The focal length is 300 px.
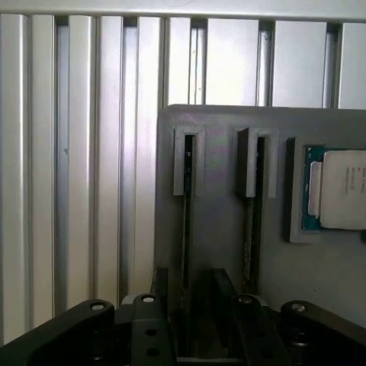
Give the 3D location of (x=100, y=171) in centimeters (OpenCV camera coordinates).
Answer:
(-4.9, -0.7, 17.9)

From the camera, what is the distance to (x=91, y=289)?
7.13 inches

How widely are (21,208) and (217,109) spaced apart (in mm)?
131

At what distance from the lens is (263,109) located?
17.4 centimetres

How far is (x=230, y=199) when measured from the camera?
0.571ft

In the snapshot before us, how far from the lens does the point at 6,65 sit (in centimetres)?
17.2

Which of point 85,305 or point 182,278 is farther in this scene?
point 182,278

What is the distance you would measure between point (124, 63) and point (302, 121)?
110mm

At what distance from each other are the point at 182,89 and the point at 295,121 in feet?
0.22

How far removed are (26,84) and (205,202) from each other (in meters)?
0.13

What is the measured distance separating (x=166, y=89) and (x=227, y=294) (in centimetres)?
12.0

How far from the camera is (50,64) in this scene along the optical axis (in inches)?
6.86

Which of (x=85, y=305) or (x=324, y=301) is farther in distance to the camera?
(x=324, y=301)

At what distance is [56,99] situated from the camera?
0.18 metres

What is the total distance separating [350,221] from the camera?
16.5 cm

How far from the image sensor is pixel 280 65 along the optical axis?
0.18 metres

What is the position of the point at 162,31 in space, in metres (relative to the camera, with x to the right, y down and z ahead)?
(-0.012, -0.089, 0.177)

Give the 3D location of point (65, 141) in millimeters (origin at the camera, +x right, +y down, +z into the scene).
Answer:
(-71, -25, 178)

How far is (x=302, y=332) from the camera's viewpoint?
96mm

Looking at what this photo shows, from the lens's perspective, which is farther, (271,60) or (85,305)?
(271,60)

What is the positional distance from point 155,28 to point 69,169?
0.322 feet
